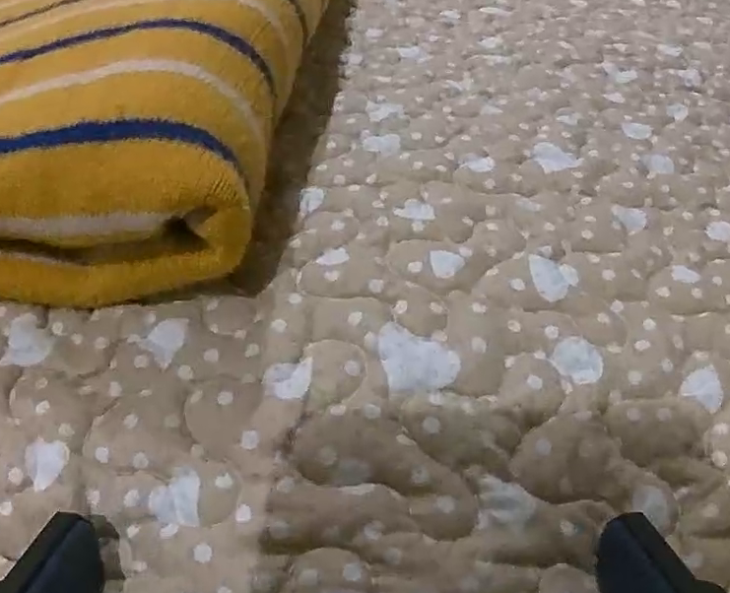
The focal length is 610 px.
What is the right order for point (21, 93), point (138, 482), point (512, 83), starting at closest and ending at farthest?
point (138, 482) → point (21, 93) → point (512, 83)

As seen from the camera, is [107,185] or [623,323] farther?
[623,323]

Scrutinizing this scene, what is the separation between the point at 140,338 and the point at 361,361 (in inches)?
2.04

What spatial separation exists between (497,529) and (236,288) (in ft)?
0.27

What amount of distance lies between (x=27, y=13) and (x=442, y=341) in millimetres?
185

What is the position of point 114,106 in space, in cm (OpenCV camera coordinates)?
(-5.4, -4.3, 12.1)

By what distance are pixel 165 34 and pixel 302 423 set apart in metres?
0.10

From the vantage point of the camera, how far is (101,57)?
134mm

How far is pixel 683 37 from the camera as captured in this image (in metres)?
0.32

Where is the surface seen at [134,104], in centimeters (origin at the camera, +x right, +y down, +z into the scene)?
(-5.0, -4.2, 12.1)

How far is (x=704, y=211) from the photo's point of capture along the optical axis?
17.4 centimetres

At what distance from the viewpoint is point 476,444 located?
0.12 metres

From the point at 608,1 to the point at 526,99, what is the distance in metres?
0.21

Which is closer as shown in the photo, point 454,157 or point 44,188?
point 44,188

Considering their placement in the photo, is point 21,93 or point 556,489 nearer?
point 556,489

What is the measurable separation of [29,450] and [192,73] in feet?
0.30

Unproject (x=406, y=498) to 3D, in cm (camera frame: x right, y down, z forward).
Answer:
(0.8, 3.7, 10.7)

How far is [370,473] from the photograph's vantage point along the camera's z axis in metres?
0.11

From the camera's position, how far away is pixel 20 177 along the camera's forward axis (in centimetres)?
12.0

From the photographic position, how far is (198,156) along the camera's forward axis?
0.12 meters

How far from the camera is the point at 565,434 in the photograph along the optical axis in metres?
0.12

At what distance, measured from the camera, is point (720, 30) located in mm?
332

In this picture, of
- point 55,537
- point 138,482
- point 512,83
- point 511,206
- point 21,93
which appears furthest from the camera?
point 512,83
